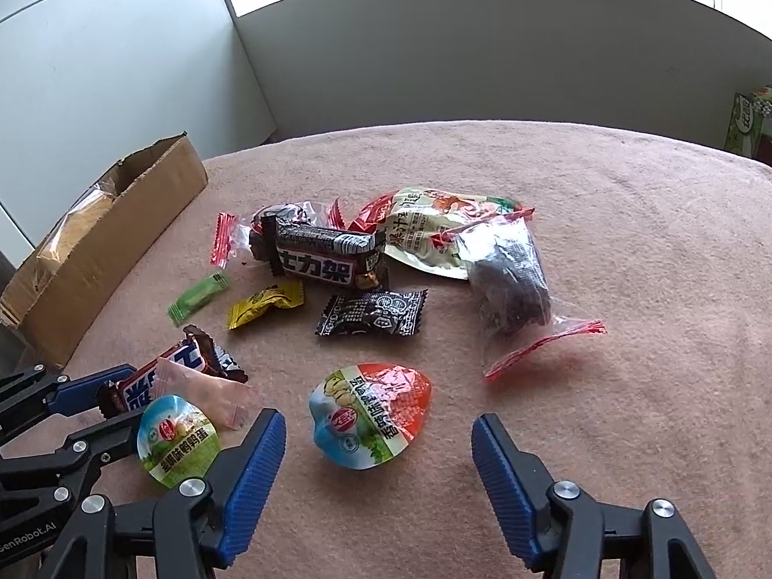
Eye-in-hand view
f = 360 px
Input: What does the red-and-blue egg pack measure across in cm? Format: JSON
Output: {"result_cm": 4.2}
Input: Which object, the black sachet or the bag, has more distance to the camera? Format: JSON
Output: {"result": "black sachet"}
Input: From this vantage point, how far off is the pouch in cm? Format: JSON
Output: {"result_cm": 19.1}
